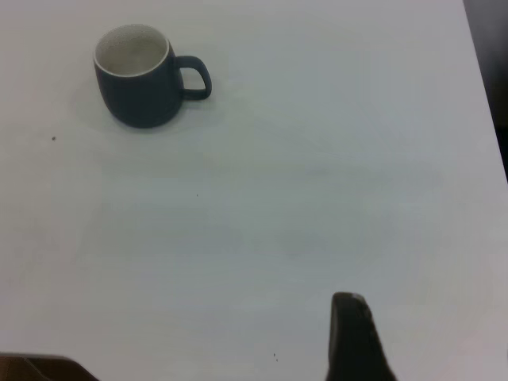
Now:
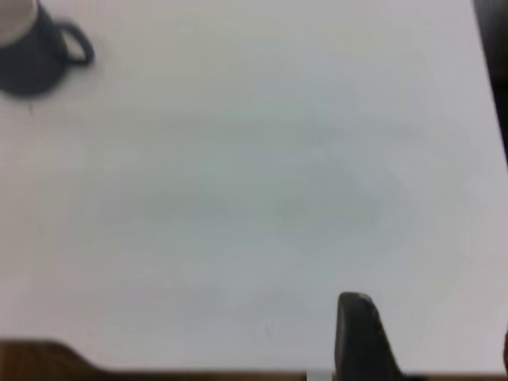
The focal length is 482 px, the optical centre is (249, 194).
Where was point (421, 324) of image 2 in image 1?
[428, 355]
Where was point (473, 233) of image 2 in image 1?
[479, 267]
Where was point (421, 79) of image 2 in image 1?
[428, 117]
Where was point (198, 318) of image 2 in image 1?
[207, 342]
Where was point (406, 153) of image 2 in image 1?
[414, 187]
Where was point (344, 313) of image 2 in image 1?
on the gripper
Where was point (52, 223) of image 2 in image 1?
[68, 244]
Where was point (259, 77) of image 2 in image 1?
[272, 110]
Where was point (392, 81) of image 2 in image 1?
[400, 118]
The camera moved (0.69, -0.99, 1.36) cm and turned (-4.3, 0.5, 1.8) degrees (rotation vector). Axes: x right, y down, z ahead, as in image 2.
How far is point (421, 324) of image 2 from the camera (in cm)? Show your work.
Match in image 1: (428, 355)
Lens distortion: small
Corrected for the turn = (428, 355) rotated by (4.3, -0.5, -1.8) degrees = (424, 310)
Shift in y = 310 − 324 = -14 px
Pixels from centre = 310 − 194 = 116 px
Depth = (focal length × move down − pixels from centre × move ahead) ÷ shift = (482 × (-0.99) − 116 × 1.36) ÷ (-14) = (-477.18 − 157.76) ÷ (-14) = -634.94 ÷ (-14) = 45.4 cm
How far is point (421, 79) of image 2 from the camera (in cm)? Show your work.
Match in image 1: (428, 117)
Lens distortion: small
Corrected for the turn = (428, 117) rotated by (4.3, -0.5, -1.8) degrees = (423, 74)
Shift in y = 74 − 79 = -5 px, too small to triangulate
Depth by eye ≈ 55.0 cm
